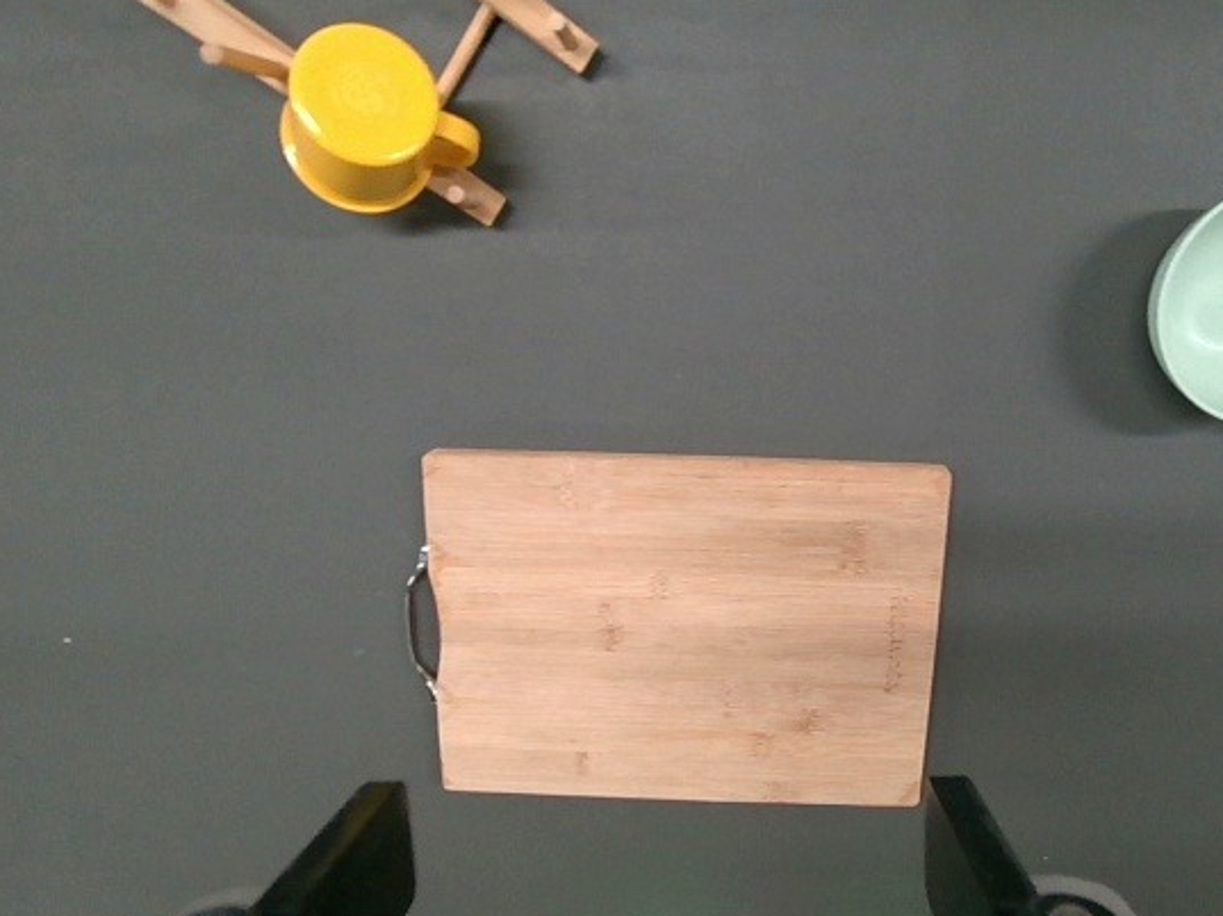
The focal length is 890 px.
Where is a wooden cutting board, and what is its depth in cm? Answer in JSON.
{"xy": [670, 627], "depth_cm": 58.1}
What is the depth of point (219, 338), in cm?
54.9
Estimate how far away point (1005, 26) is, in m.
0.50
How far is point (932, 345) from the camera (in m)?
0.55
